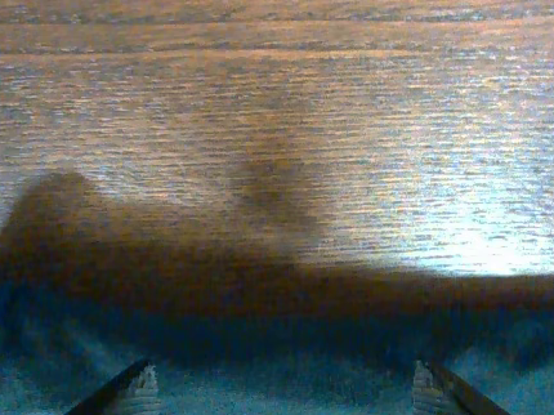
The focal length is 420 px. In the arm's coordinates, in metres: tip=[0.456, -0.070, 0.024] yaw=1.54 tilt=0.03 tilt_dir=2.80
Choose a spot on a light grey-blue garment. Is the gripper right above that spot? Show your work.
Light grey-blue garment: pixel (277, 382)
Where the gripper would land: (284, 327)
Gap right in the image: about -0.002 m
Gap up in the image: about -0.010 m
Image right, in the arm's axes = (cos(yaw), sin(yaw)) = (cos(1.54), sin(1.54)) = (0.031, 1.000)
Image up, in the arm's axes = (-sin(yaw), cos(yaw)) = (-1.000, 0.031)
Move = gap right * image right + gap up * image up = -0.002 * (0.031, 1.000) + (-0.010) * (-1.000, 0.031) = (0.010, -0.002) m
Goal = tip + move = (0.456, -0.070) + (0.010, -0.002) = (0.466, -0.072) m
Distance to move = sqrt(0.010^2 + (-0.002)^2) = 0.010 m
Lined up (within 0.02 m)? 0.010 < 0.02, so yes
